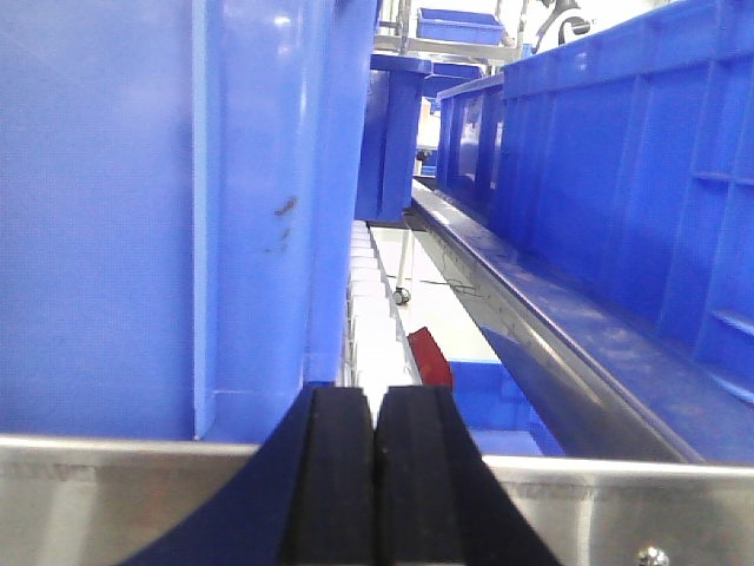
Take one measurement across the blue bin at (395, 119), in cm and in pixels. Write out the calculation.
Physical span ~ 17.8 cm
Edge pixels: (384, 221), (402, 56)
Span in pixels = sqrt((402 - 384)**2 + (221 - 56)**2) = 166 px
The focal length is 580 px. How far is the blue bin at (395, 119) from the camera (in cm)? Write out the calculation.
Depth = focal length * physical span / span in pixels = 580 * 17.8 / 166 = 62.2 cm
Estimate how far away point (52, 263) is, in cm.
17.7
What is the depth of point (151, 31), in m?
0.146
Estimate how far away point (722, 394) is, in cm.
24.5
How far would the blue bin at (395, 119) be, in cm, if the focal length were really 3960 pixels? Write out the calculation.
Depth = focal length * physical span / span in pixels = 3960 * 17.8 / 166 = 424.6 cm
